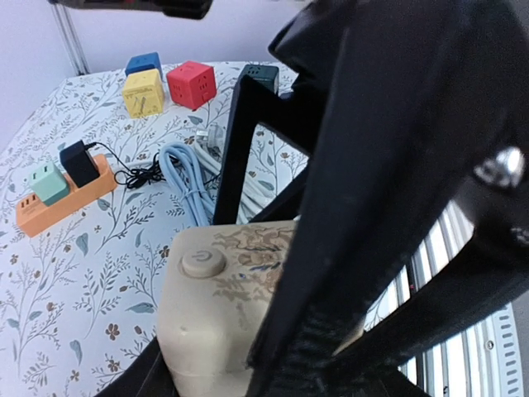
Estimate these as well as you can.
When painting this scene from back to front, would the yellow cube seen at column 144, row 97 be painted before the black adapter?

yes

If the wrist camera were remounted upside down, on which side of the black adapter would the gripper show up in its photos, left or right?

left

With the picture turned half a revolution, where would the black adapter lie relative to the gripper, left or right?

right

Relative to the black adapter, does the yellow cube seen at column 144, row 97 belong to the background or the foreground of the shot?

the background

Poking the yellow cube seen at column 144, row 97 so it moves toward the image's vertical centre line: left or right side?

left

